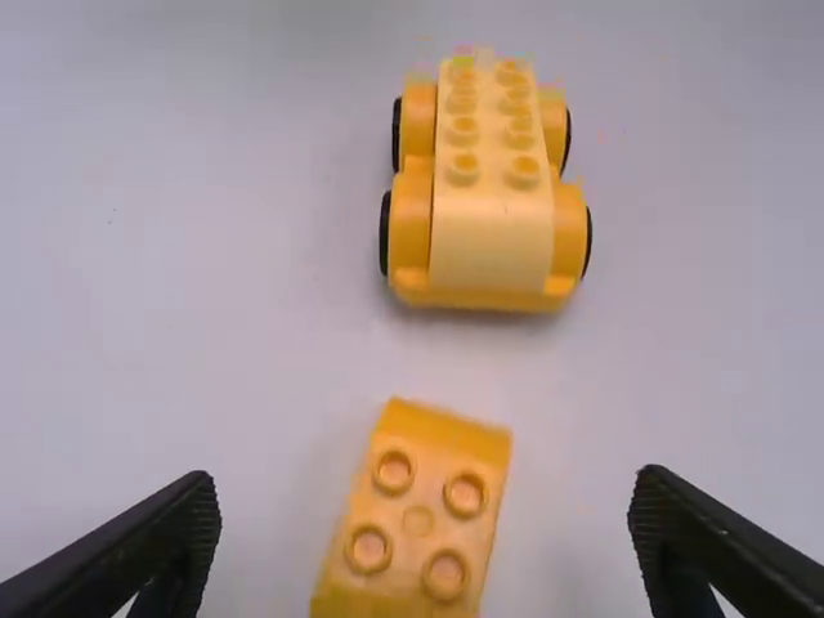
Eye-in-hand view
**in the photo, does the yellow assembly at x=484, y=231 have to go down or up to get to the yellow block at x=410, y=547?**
down

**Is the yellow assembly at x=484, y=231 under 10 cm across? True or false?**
true

